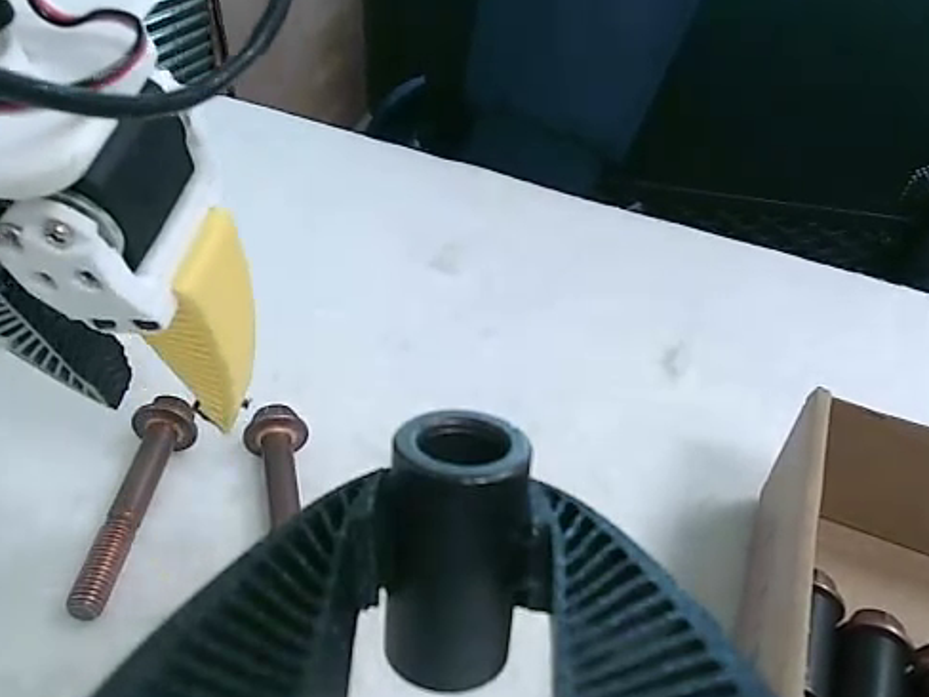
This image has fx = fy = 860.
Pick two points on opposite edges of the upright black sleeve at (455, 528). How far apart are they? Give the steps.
Physical size ≈ 4.4 cm
Edges: (447, 692), (462, 413)
Size in the image = √((462 - 447)² + (692 - 413)²) = 279 px
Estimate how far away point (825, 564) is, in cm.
28.1
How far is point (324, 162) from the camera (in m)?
0.454
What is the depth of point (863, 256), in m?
0.665
